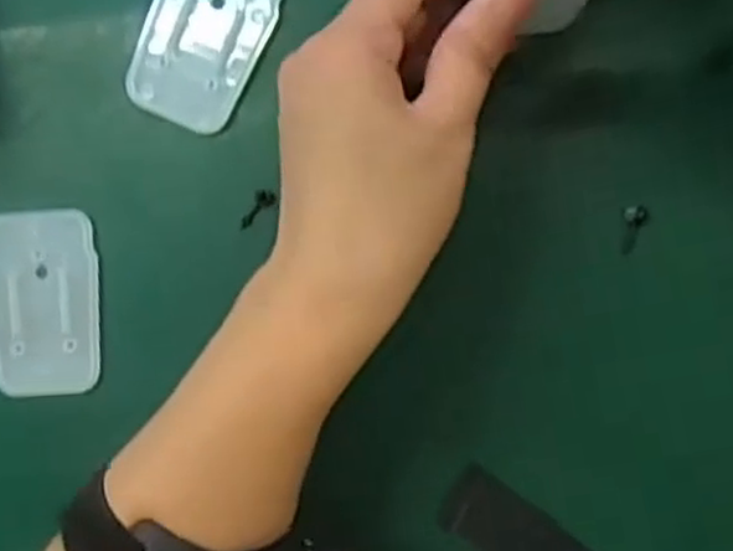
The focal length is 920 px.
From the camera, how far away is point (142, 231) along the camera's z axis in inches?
14.23

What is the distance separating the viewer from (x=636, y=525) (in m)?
0.365

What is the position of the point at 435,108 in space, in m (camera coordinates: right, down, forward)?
(0.020, -0.048, 0.268)

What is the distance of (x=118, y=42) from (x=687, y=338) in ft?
0.809

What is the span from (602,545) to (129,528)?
7.57 inches

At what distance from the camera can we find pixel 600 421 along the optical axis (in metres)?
0.370

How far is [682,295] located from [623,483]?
0.256 ft

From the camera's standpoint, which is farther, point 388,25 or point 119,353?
point 119,353

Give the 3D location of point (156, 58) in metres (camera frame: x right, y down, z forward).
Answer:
(-0.080, -0.082, 0.348)

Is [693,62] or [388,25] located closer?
[388,25]

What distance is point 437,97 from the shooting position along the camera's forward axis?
0.269m

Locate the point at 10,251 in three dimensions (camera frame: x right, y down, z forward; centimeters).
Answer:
(-13.7, -0.9, 35.3)

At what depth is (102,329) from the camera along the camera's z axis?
0.351m

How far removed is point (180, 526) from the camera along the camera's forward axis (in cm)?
26.9

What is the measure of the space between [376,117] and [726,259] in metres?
0.168

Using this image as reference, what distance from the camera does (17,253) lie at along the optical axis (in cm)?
35.2

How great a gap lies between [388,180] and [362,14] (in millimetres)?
50

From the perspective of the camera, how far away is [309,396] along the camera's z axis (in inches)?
10.63

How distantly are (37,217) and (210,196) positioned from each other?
67 mm

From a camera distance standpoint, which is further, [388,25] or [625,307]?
[625,307]

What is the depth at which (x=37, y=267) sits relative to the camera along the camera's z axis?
13.86 inches
